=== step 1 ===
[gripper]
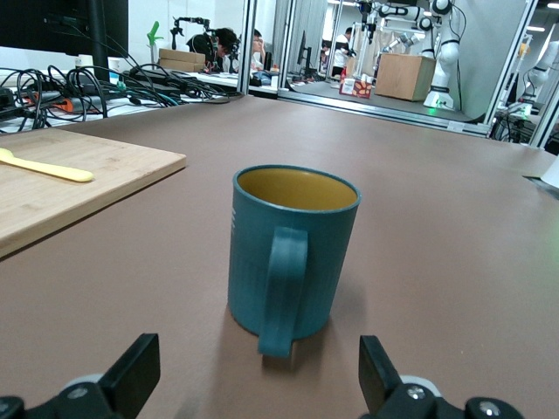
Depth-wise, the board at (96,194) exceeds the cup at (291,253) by 17 centimetres.
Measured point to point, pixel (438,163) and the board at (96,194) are 72 centimetres apart.
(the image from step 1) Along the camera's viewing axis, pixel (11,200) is 31 centimetres out.
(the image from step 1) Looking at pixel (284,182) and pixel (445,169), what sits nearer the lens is pixel (284,182).
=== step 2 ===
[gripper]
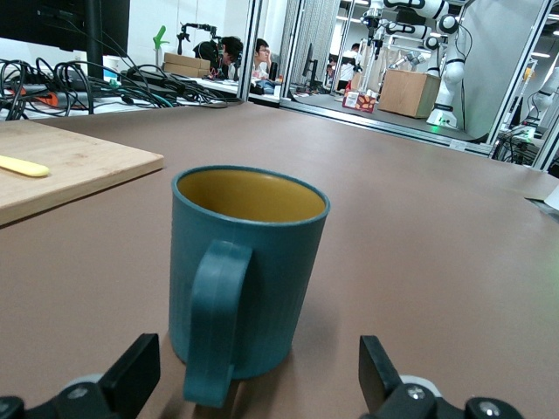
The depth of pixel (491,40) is 240 centimetres.
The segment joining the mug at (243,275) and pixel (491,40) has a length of 300 centimetres.
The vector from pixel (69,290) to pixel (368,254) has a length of 26 centimetres.
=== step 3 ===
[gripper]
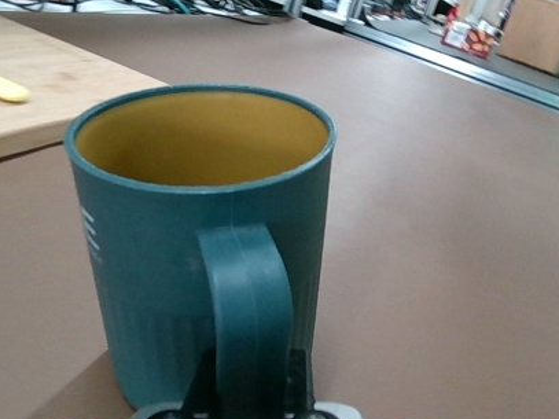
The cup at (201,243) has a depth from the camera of 13 centimetres.
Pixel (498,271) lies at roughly 38 centimetres from the camera.
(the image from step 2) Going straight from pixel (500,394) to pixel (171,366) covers 20 centimetres.
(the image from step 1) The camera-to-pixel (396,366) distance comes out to 21 centimetres.
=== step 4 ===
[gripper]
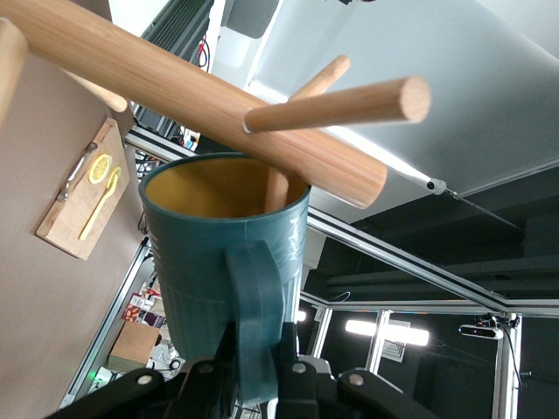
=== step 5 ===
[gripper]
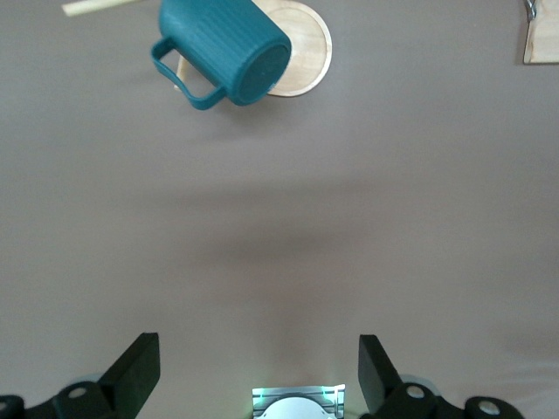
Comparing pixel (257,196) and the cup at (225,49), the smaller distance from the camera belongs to the cup at (225,49).
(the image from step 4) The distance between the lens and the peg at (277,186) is 17 centimetres.
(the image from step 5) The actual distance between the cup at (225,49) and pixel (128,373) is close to 25 centimetres.
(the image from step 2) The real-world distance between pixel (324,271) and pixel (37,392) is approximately 21 centimetres.
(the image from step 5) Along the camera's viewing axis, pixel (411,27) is 52 centimetres out.
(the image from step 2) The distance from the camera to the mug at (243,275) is 13 centimetres.
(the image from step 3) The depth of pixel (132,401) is 18 centimetres.
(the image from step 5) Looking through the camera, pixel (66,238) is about 61 centimetres away.
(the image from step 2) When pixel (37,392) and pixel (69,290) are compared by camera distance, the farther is pixel (69,290).
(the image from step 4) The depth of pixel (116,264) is 140 centimetres.
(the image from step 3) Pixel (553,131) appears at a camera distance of 103 centimetres.
